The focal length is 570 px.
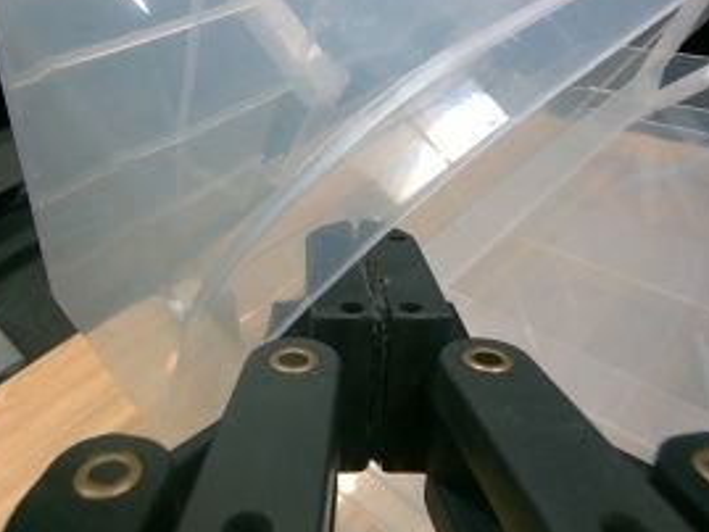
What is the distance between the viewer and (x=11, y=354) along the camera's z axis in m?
1.298

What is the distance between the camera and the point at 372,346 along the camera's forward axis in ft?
0.290

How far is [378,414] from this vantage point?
0.301 feet

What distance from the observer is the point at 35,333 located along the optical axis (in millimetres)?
1392

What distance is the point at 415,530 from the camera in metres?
0.283

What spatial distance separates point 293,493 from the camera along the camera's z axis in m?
0.055

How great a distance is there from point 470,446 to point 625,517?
0.062 feet

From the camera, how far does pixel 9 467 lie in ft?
1.099

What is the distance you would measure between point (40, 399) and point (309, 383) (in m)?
0.378

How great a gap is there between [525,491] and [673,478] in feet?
0.054

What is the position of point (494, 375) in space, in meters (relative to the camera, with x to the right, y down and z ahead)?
(0.018, 0.014, 0.074)

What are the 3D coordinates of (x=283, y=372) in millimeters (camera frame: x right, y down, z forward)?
(-9, 14, 74)

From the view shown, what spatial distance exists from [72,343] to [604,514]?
435 mm

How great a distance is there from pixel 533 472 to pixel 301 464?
2.3cm

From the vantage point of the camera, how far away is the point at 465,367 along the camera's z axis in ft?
0.248

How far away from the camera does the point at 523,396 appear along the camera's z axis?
0.070 metres

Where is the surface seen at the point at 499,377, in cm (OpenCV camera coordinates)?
(1.8, 1.4, 7.3)
